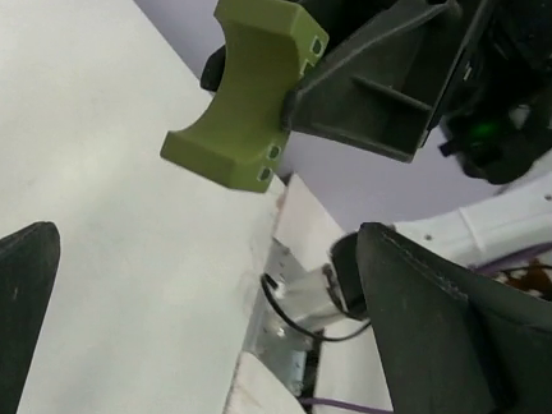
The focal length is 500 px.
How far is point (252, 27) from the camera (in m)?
0.182
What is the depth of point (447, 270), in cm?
10.2
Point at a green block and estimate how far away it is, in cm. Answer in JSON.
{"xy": [235, 145], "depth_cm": 18.4}
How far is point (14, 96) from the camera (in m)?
0.469
